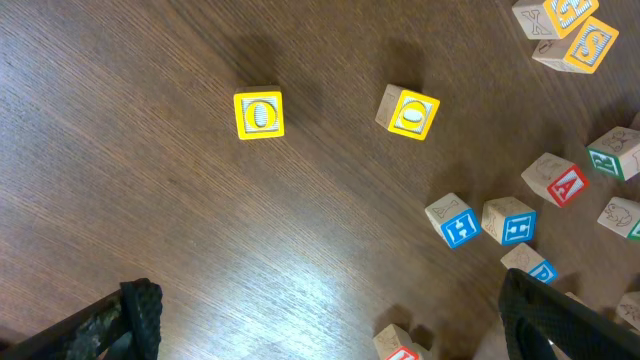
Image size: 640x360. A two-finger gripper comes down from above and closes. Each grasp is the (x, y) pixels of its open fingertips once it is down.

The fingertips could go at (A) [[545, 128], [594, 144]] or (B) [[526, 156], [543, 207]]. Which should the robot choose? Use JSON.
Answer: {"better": "B", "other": "misses"}

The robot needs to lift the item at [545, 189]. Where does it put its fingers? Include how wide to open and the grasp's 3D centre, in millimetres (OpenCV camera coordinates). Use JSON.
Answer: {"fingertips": [[547, 207], [552, 137]], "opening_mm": 73, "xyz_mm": [209, -6, 293]}

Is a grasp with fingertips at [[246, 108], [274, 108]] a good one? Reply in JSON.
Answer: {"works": false, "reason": "too_narrow"}

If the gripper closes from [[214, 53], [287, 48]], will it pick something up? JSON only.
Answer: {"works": false, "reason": "misses"}

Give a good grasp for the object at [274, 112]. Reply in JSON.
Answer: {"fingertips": [[222, 110], [297, 106]]}

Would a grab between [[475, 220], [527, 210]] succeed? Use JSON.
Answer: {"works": true}

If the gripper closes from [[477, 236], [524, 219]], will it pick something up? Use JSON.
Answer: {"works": true}

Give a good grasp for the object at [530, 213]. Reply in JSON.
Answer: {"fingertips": [[493, 245], [496, 186]]}

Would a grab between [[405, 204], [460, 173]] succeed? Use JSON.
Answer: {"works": false, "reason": "misses"}

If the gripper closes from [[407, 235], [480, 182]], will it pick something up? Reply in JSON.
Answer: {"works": true}

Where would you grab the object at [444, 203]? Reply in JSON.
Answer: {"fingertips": [[421, 231], [472, 200]]}

